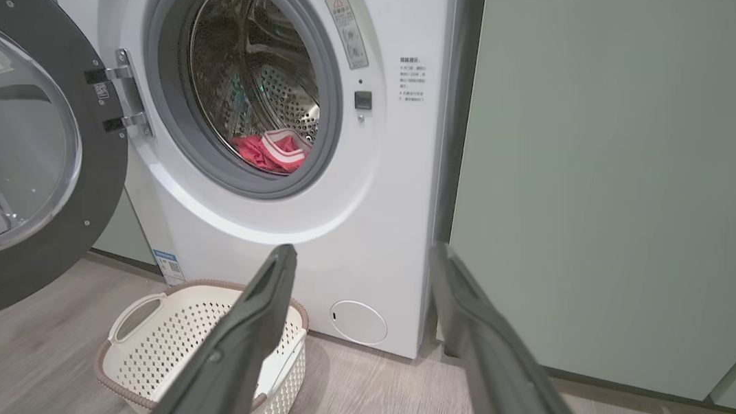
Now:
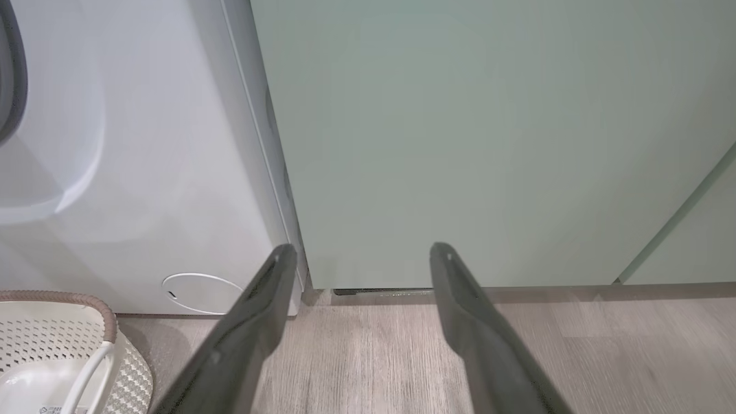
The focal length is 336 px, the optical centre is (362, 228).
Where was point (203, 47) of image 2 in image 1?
[432, 173]
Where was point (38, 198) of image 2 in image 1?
[289, 231]
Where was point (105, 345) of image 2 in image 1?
[303, 331]
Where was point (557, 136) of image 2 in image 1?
[646, 256]
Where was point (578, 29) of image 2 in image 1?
[658, 192]
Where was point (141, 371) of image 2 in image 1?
[303, 363]
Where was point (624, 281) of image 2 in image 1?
[716, 399]
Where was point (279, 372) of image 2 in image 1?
[393, 400]
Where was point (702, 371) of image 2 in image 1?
out of view
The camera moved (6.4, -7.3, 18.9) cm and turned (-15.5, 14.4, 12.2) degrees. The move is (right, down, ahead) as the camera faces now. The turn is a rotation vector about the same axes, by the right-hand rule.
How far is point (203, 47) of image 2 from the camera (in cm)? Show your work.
Same point in image 1: (432, 173)
Lens distortion: small
Without the rotation = (432, 173) rotated by (15.5, -14.4, -12.2) degrees = (325, 69)
Disparity in x = 325 - 203 = 122 px
Pixels from centre = 325 - 362 = -37 px
Depth = (focal length · move right - pixels from centre · move ahead) / disparity = (336 · 6.4 - (-37) · 18.9) / 122 = (2150.4 - (-699.3)) / 122 = 2849.7 / 122 = 23.4 cm
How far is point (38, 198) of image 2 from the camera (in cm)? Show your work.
Same point in image 1: (289, 231)
Lens distortion: too large to triangulate
Depth by eye ≈ 35.2 cm
